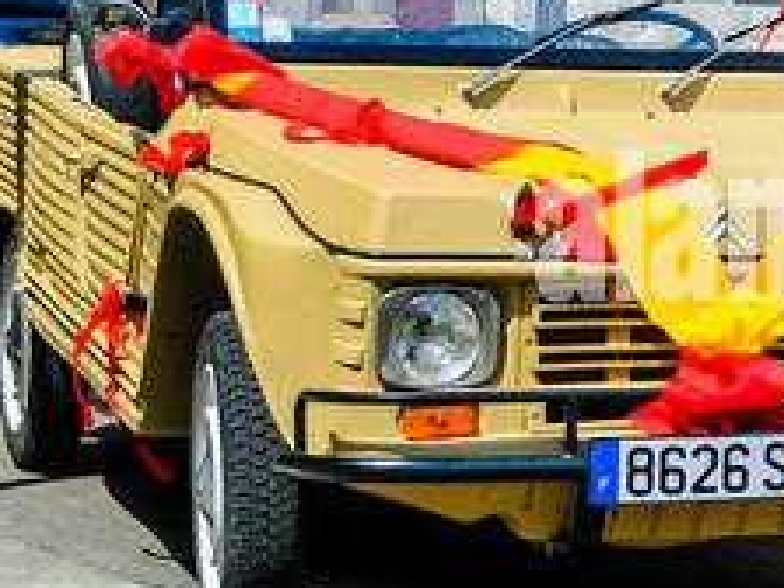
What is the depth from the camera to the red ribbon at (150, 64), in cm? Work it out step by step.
Edge pixels: (98, 41), (185, 99)
Actual span across the view ≈ 23.5 cm
Apparent span = √((185 − 98)² + (99 − 41)²) = 105 px
Focal length ≈ 2880 px
Distance = focal length × actual span / apparent span = 2880 × 23.5 / 105 = 644.6 cm
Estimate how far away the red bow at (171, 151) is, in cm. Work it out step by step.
Edge pixels: (141, 164), (210, 137)
Actual span across the view ≈ 15.6 cm
Apparent span = √((210 − 141)² + (164 − 137)²) = 74 px
Distance = focal length × actual span / apparent span = 2880 × 15.6 / 74 = 607.1 cm
